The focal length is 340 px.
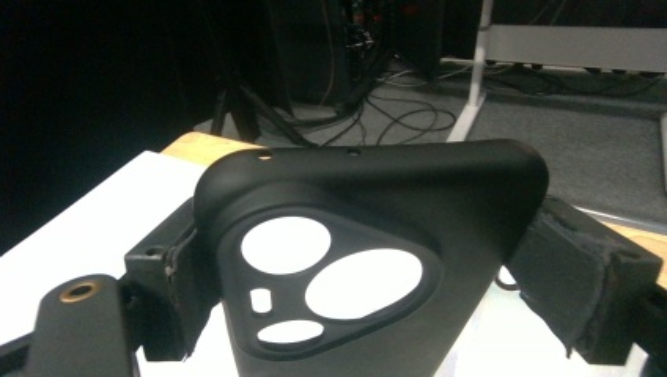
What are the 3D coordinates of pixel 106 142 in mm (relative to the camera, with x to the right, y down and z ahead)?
(-740, -149, 1110)

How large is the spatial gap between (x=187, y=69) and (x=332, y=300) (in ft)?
5.012

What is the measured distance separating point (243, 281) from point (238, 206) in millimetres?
20

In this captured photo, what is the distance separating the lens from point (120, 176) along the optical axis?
56.0 cm

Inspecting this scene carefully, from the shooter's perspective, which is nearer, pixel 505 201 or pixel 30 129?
pixel 505 201

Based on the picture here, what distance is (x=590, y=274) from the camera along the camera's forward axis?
67 mm

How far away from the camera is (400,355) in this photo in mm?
109

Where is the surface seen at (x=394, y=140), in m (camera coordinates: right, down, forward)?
(0.286, -0.220, 1.593)

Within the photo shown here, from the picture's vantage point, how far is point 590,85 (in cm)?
168.5

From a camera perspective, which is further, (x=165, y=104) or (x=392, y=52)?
(x=392, y=52)

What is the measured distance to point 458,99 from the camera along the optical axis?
1.753 metres

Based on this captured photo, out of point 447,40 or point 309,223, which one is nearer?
point 309,223

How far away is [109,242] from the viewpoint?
45.3 centimetres

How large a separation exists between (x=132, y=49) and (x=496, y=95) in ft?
5.321

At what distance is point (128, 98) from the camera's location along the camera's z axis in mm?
1163

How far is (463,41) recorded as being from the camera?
180.9 centimetres

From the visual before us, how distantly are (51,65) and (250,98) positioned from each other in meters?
0.768
